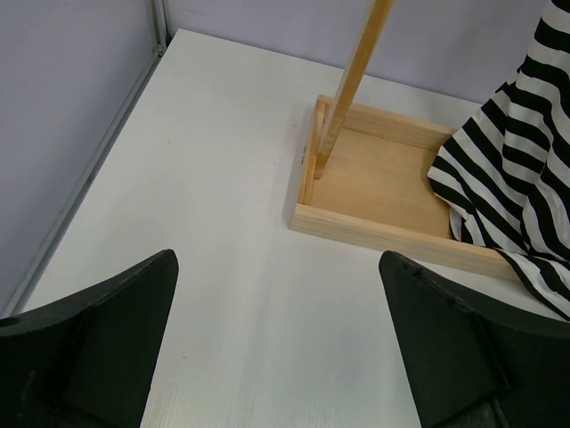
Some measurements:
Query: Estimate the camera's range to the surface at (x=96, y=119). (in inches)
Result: 21.5 inches or so.
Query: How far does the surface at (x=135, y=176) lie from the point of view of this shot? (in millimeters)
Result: I'd say 505 millimeters.
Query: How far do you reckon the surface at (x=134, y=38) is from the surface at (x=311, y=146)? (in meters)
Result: About 0.378 meters, straight-line.
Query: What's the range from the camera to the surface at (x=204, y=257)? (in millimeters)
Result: Maybe 462 millimeters.
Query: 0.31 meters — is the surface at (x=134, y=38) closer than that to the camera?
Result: no
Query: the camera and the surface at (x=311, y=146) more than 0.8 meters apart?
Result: no
